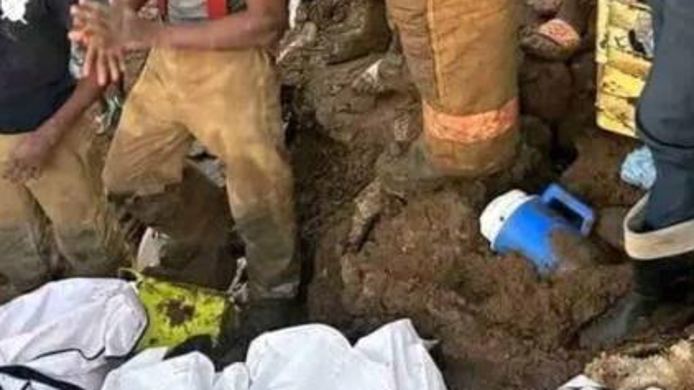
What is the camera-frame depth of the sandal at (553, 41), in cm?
352.1
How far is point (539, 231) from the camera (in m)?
3.15
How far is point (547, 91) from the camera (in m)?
3.51
